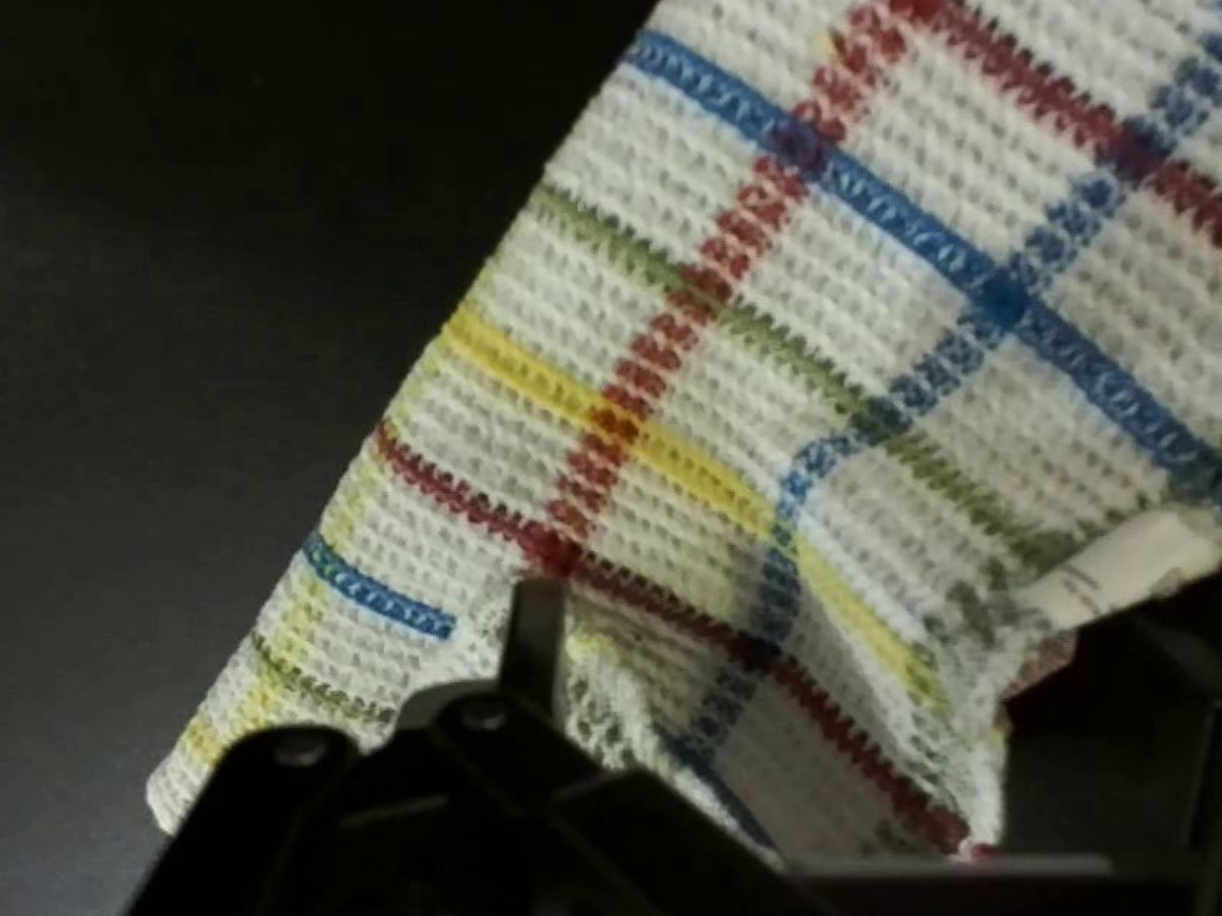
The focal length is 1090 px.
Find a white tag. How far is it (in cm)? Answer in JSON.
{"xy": [1150, 556], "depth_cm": 16.1}
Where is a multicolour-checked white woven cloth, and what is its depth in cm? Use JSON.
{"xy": [986, 290], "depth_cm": 16.3}
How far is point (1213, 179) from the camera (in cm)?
15.2
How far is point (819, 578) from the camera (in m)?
0.18
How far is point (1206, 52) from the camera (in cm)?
14.9
